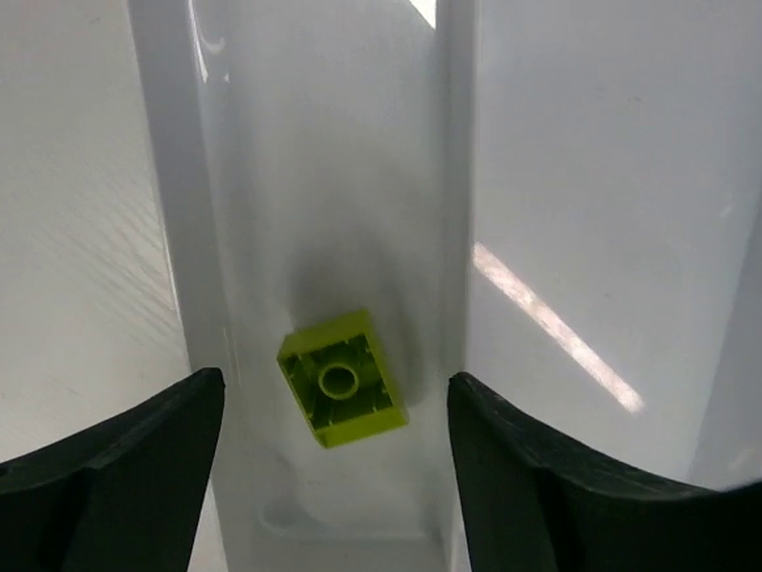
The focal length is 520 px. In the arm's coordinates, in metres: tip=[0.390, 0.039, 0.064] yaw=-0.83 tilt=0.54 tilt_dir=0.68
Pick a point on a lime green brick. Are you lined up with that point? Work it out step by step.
Lime green brick: pixel (341, 381)
Going straight down, the gripper lands at: (332, 360)
Offset right in the image ≈ 0.003 m
Offset up in the image ≈ -0.009 m
Image right, in the arm's axes = (cos(yaw), sin(yaw)) = (cos(-0.83), sin(-0.83)) = (0.675, -0.738)
Image up, in the arm's axes = (-sin(yaw), cos(yaw)) = (0.738, 0.675)
Move = offset right × image right + offset up × image up = 0.003 × (0.675, -0.738) + (-0.009) × (0.738, 0.675) = (-0.005, -0.008) m
Goal = tip + move = (0.390, 0.039) + (-0.005, -0.008) = (0.385, 0.031) m
Length of the move = √((-0.005)² + (-0.008)²) = 0.009 m
Lined up (within 0.02 m)? 0.009 < 0.02, so yes
